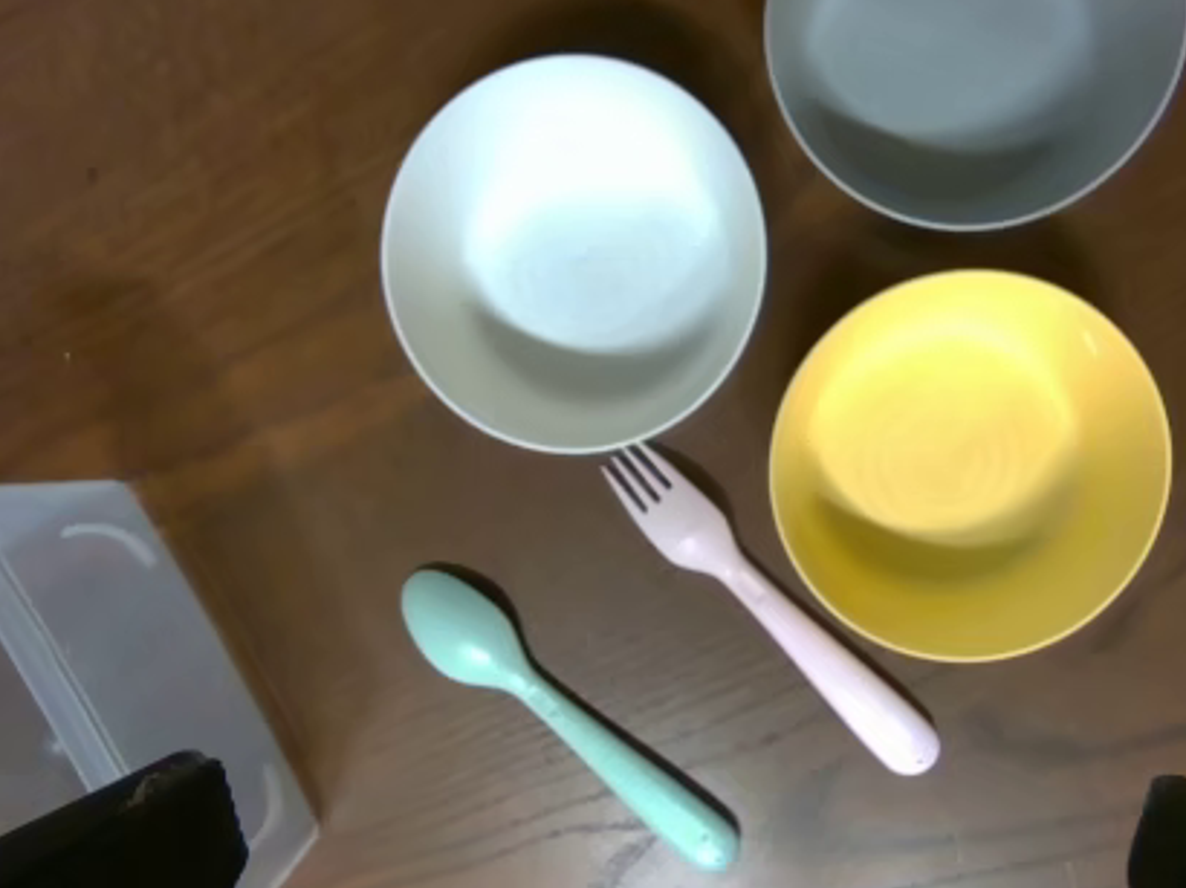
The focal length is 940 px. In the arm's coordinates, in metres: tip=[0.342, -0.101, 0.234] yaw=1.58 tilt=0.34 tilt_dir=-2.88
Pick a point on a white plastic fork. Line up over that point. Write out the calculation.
White plastic fork: pixel (675, 516)
Where the gripper would land: (735, 533)
Offset right in the picture ≈ -0.021 m
Offset up in the picture ≈ 0.006 m
Picture right, in the arm's axes = (cos(yaw), sin(yaw)) = (cos(1.58), sin(1.58)) = (-0.009, 1.000)
Picture up, in the arm's axes = (-sin(yaw), cos(yaw)) = (-1.000, -0.009)
Move = offset right · picture right + offset up · picture up = -0.021 · (-0.009, 1.000) + 0.006 · (-1.000, -0.009) = (-0.006, -0.021) m
Target = tip + move = (0.342, -0.101) + (-0.006, -0.021) = (0.336, -0.122) m
Length of the move = √((-0.006)² + (-0.021)²) = 0.022 m
Lined up to begin with (within 0.02 m)? 0.022 ≥ 0.02, so no
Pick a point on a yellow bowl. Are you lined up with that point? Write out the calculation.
Yellow bowl: pixel (973, 420)
Where the gripper would land: (735, 533)
Offset right in the picture ≈ 0.081 m
Offset up in the picture ≈ 0.040 m
Picture right, in the arm's axes = (cos(yaw), sin(yaw)) = (cos(1.58), sin(1.58)) = (-0.009, 1.000)
Picture up, in the arm's axes = (-sin(yaw), cos(yaw)) = (-1.000, -0.009)
Move = offset right · picture right + offset up · picture up = 0.081 · (-0.009, 1.000) + 0.040 · (-1.000, -0.009) = (-0.041, 0.081) m
Target = tip + move = (0.342, -0.101) + (-0.041, 0.081) = (0.301, -0.020) m
Length of the move = √((-0.041)² + 0.081²) = 0.091 m
Lined up (within 0.02 m)? 0.091 ≥ 0.02, so no
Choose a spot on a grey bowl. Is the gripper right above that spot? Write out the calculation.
Grey bowl: pixel (973, 94)
Where the gripper would land: (735, 533)
Offset right in the picture ≈ 0.077 m
Offset up in the picture ≈ 0.149 m
Picture right, in the arm's axes = (cos(yaw), sin(yaw)) = (cos(1.58), sin(1.58)) = (-0.009, 1.000)
Picture up, in the arm's axes = (-sin(yaw), cos(yaw)) = (-1.000, -0.009)
Move = offset right · picture right + offset up · picture up = 0.077 · (-0.009, 1.000) + 0.149 · (-1.000, -0.009) = (-0.150, 0.076) m
Target = tip + move = (0.342, -0.101) + (-0.150, 0.076) = (0.192, -0.025) m
Length of the move = √((-0.150)² + 0.076²) = 0.168 m
Lined up (within 0.02 m)? 0.168 ≥ 0.02, so no
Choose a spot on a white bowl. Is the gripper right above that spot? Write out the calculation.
White bowl: pixel (574, 215)
Where the gripper would land: (735, 533)
Offset right in the picture ≈ -0.057 m
Offset up in the picture ≈ 0.112 m
Picture right, in the arm's axes = (cos(yaw), sin(yaw)) = (cos(1.58), sin(1.58)) = (-0.009, 1.000)
Picture up, in the arm's axes = (-sin(yaw), cos(yaw)) = (-1.000, -0.009)
Move = offset right · picture right + offset up · picture up = -0.057 · (-0.009, 1.000) + 0.112 · (-1.000, -0.009) = (-0.111, -0.058) m
Target = tip + move = (0.342, -0.101) + (-0.111, -0.058) = (0.231, -0.159) m
Length of the move = √((-0.111)² + (-0.058)²) = 0.125 m
Lined up (within 0.02 m)? 0.125 ≥ 0.02, so no
